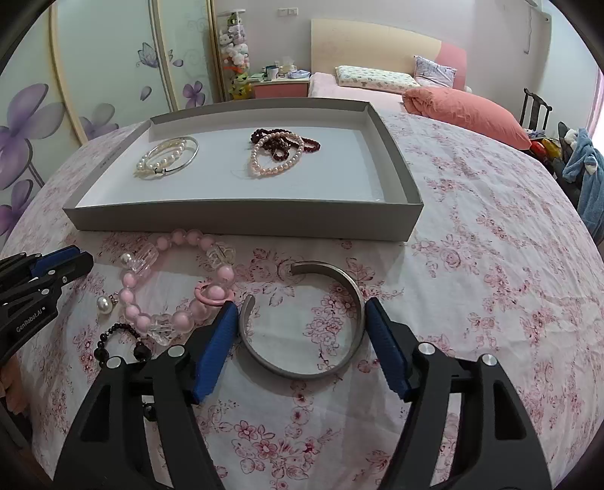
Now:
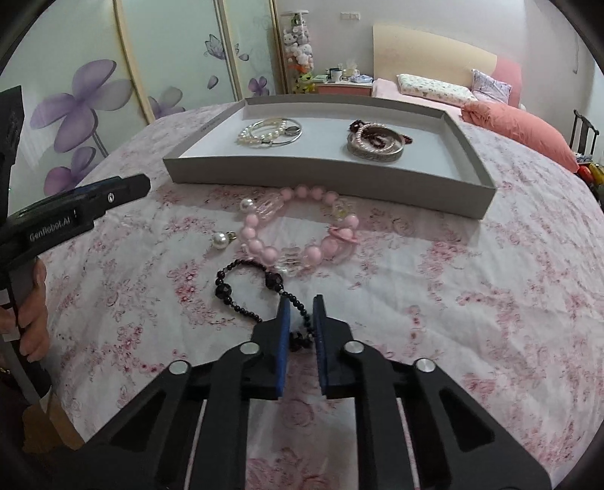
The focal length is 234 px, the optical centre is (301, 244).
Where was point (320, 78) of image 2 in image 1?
[256, 78]
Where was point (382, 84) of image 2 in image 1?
[320, 77]
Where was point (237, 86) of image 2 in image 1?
[171, 94]
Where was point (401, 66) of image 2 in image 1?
[339, 58]
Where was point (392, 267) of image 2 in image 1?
[270, 330]
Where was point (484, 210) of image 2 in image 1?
[409, 229]
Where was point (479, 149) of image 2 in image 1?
[411, 141]
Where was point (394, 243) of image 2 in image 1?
[276, 297]
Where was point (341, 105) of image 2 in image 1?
[246, 111]
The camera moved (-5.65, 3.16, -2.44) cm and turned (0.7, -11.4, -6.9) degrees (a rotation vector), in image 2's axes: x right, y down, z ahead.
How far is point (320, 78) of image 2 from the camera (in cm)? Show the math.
Same point in image 1: (256, 78)
Lens distortion: too large to triangulate
Depth by eye ≈ 159.4 cm
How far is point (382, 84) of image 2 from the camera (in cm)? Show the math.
Same point in image 1: (320, 77)
Lens distortion: too large to triangulate
Depth by eye ≈ 149.1 cm
